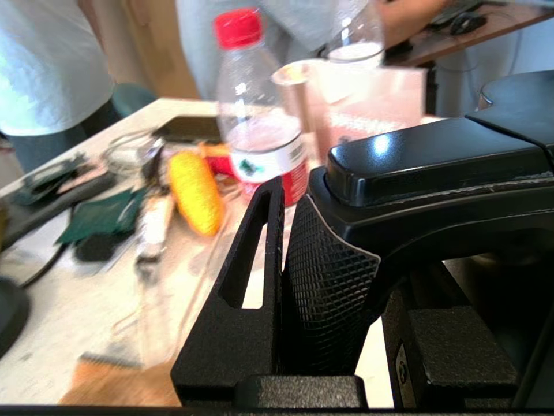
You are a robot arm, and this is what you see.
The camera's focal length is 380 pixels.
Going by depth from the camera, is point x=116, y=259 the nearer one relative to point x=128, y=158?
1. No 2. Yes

2.

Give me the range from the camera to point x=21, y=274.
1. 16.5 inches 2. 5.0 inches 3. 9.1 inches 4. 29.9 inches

1.

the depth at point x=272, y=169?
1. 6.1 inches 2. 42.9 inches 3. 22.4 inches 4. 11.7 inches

4.

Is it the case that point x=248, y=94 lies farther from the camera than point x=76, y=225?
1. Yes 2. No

2.

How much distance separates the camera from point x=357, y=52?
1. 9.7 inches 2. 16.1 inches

2.

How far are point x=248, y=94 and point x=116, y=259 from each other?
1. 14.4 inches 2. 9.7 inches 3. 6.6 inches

2.

